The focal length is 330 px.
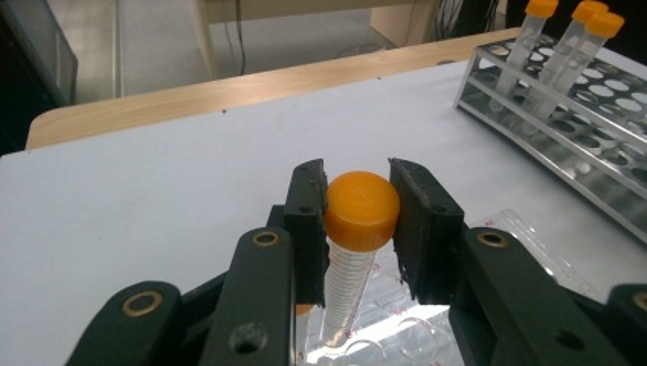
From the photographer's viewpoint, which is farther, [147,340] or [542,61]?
[542,61]

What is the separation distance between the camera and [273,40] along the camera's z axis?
2.120 m

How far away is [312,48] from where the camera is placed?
206.6cm

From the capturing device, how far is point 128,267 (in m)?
0.229

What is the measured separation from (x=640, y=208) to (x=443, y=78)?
254mm

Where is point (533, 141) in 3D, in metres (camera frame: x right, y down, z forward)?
(0.200, -0.040, 0.314)

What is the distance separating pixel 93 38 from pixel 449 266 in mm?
2594

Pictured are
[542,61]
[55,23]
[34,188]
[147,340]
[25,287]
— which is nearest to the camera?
[147,340]

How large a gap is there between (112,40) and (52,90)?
41.98 inches

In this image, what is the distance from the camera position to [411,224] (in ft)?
0.286

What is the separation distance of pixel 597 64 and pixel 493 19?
129.5cm

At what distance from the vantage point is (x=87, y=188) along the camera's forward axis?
276 millimetres

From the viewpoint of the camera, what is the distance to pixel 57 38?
4.720 feet

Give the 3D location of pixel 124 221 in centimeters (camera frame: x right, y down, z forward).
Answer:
(-15.4, 3.0, 25.5)

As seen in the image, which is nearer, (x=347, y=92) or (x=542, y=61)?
(x=542, y=61)

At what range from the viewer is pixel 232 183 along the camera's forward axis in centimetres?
28.8

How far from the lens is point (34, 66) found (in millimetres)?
1092

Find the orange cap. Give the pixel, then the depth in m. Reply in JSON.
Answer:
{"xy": [362, 209], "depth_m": 0.093}
